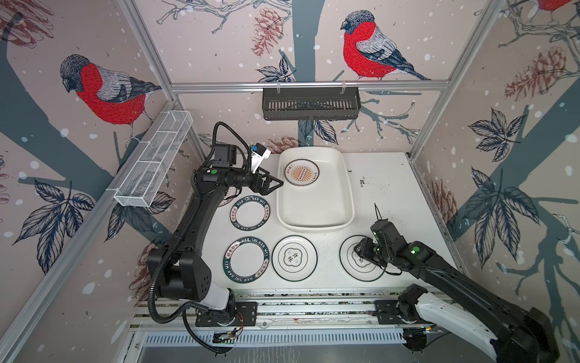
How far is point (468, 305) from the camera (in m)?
0.47
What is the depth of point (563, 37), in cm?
53.3
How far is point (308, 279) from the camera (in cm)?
81.4
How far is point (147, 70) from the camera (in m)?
0.85
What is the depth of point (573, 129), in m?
0.52
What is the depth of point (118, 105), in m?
0.71
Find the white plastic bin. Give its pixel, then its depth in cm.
(314, 187), 108.7 cm
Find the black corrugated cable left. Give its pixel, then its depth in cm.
(188, 218), 47.6 cm
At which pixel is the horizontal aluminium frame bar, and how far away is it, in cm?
(178, 87), 93.5 cm
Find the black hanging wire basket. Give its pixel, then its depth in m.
(279, 104), 0.956 m
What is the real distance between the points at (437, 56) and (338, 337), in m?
1.09
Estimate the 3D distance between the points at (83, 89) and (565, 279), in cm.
134.2
